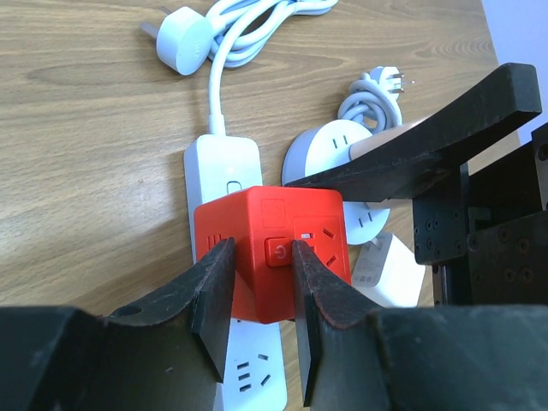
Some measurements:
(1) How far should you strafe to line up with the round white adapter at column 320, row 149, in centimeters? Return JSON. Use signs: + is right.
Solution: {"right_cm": 3.9}
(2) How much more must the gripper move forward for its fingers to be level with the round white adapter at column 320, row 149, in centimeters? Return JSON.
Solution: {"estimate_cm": 11.1}
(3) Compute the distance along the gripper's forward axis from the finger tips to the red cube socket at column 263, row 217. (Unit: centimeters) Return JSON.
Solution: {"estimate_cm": 0.7}
